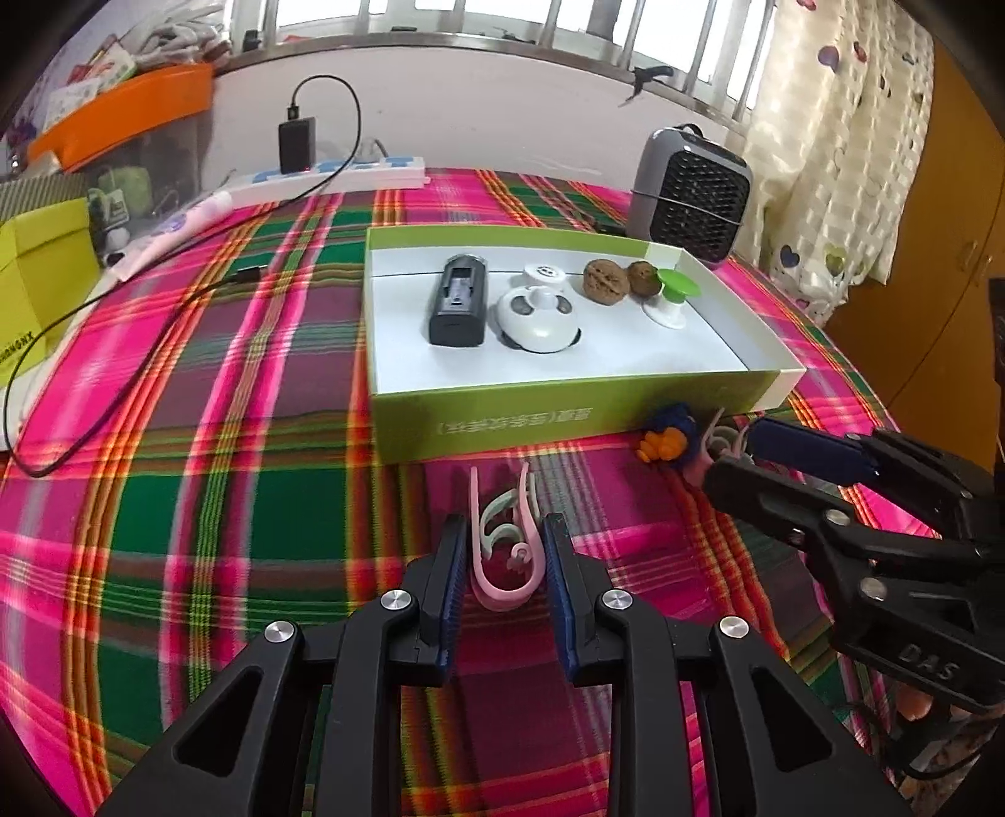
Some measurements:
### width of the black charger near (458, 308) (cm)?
2.7

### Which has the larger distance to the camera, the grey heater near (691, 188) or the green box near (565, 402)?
grey heater

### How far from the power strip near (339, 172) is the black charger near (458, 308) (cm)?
30.9

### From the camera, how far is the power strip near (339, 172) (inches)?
12.9

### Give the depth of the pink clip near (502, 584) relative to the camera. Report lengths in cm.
11.8

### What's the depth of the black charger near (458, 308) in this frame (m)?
0.177

